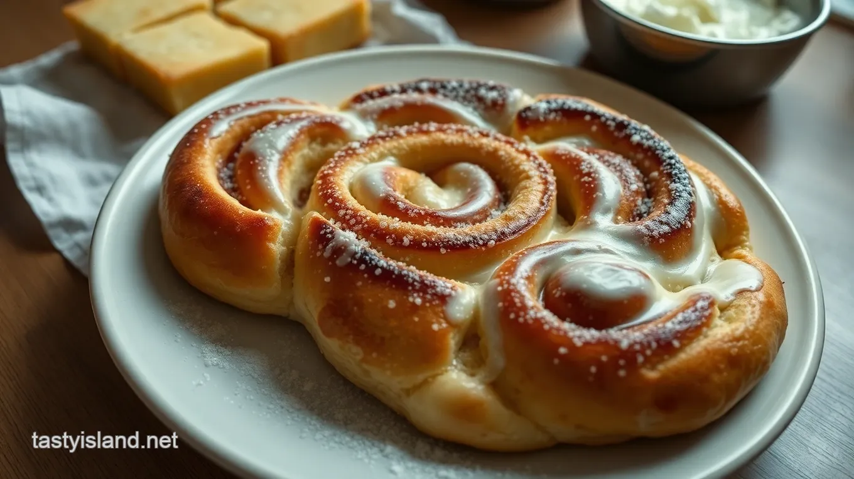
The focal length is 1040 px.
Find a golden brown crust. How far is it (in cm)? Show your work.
Location: (485, 260)
Edge pixels: (165, 175), (780, 337)
Size in pixels = √((780 - 165)² + (337 - 175)²) = 636 px
Real size ≈ 21.0 cm
Depth = focal length · real size / size in pixels = 1040 · 21.0 / 636 = 34.3 cm
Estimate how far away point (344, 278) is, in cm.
32.7
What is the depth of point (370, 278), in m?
0.326
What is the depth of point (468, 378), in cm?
31.7
